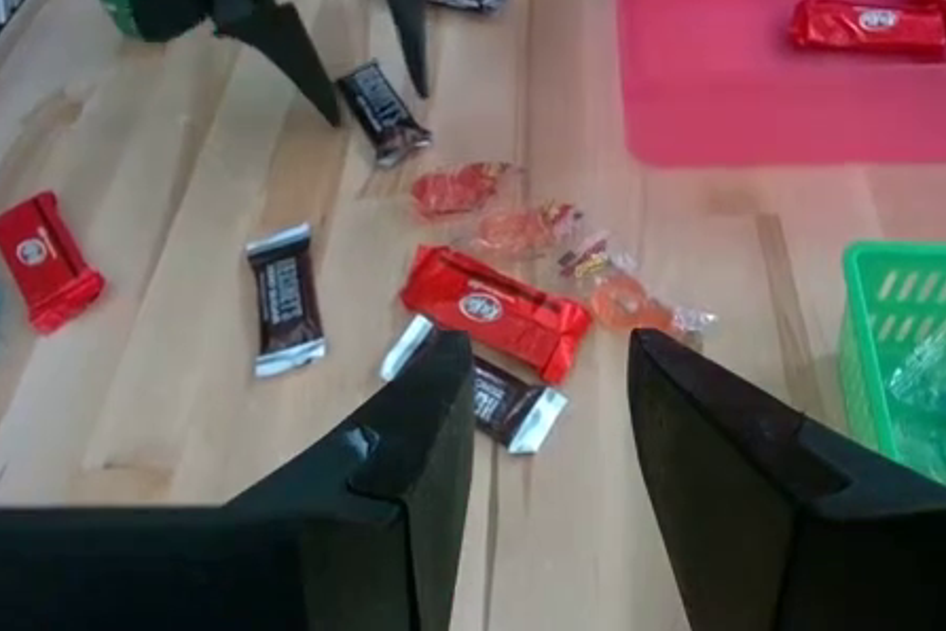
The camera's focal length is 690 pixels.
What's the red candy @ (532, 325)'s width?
1.2 in
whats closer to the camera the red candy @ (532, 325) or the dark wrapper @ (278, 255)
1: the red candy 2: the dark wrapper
1
